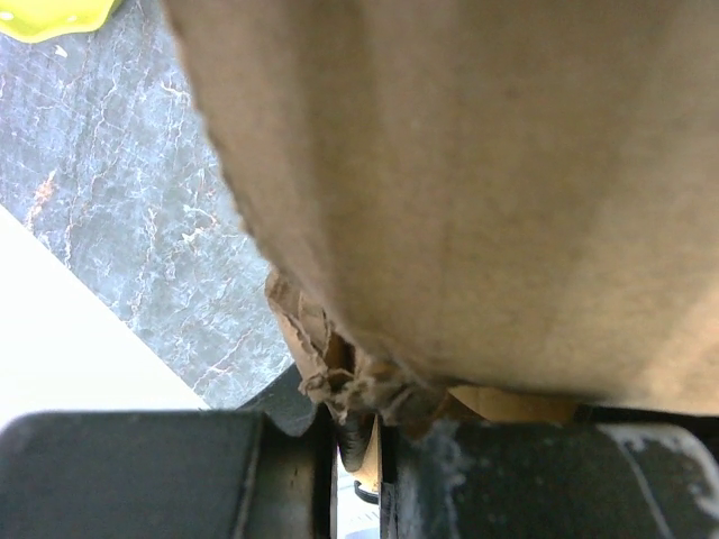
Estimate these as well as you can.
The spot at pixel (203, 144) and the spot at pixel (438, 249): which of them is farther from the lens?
the spot at pixel (203, 144)
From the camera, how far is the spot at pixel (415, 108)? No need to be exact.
5 centimeters
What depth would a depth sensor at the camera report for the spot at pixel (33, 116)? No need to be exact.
32 centimeters
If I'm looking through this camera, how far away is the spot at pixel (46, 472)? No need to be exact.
3 centimeters
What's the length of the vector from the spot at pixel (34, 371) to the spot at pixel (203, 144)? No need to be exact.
27 centimeters
